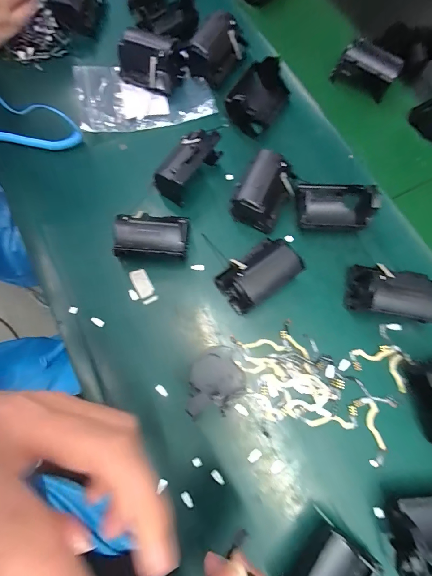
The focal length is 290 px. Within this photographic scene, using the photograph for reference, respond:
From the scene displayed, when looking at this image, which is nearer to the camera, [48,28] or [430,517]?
[430,517]

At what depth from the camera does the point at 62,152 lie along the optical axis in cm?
32.7

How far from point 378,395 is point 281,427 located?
0.094m

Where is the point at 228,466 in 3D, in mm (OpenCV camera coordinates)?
(11, 153, 245)

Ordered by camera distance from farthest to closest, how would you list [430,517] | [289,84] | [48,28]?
[48,28] > [289,84] > [430,517]

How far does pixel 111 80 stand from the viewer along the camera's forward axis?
352mm

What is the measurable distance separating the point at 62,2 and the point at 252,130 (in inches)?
10.81

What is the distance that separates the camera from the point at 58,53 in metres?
0.364

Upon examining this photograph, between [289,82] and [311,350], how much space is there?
297mm

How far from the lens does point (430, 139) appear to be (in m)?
0.346

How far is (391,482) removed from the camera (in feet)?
0.805

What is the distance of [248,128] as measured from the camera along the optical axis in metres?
0.328

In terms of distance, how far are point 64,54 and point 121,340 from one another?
373 millimetres

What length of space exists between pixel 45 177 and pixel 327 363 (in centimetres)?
36.4

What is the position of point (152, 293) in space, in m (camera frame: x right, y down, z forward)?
(-0.063, 0.006, 0.284)

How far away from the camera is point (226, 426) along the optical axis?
253 mm

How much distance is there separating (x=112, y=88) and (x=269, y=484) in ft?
1.493

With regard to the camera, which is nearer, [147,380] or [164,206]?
[147,380]

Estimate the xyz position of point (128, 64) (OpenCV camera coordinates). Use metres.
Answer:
(-0.103, -0.262, 0.336)

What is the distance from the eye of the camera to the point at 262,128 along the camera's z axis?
33.1 cm

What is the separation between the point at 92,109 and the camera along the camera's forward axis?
0.337 meters

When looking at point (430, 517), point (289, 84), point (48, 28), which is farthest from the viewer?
point (48, 28)
